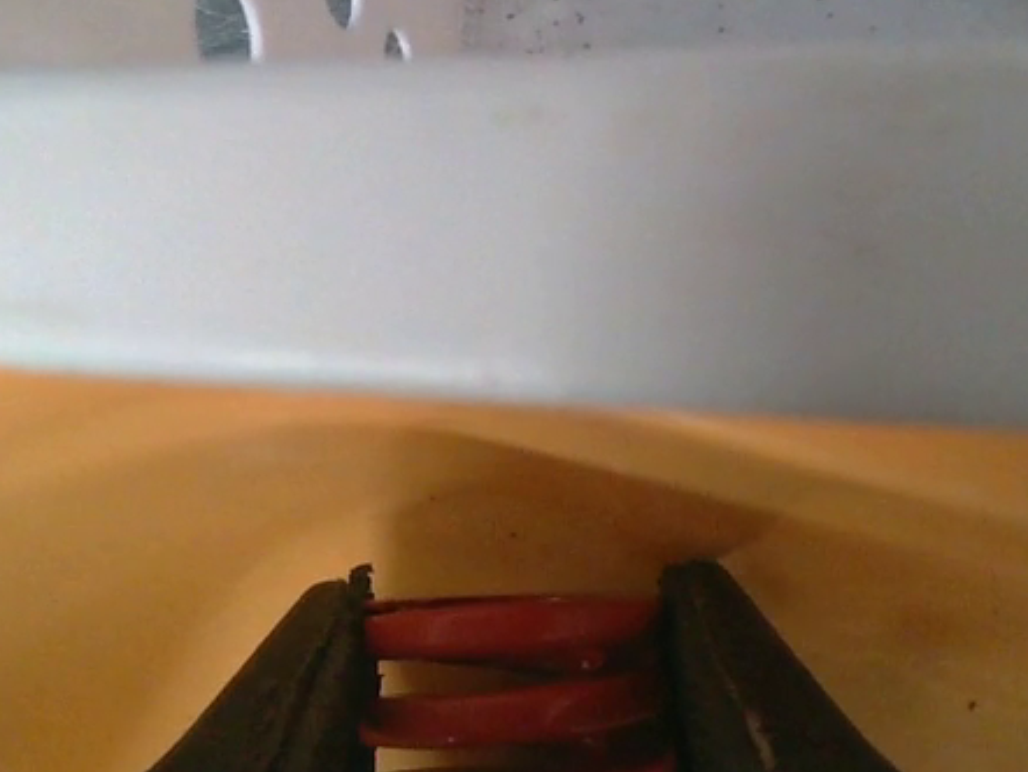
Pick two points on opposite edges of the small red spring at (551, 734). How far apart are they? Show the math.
Real size ≈ 2.7 cm
Endpoints: (361, 734), (661, 734)
Size in pixels = 661 − 361 = 300 px
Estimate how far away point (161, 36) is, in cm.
5.4
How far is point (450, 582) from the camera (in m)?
0.093
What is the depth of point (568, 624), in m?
0.081
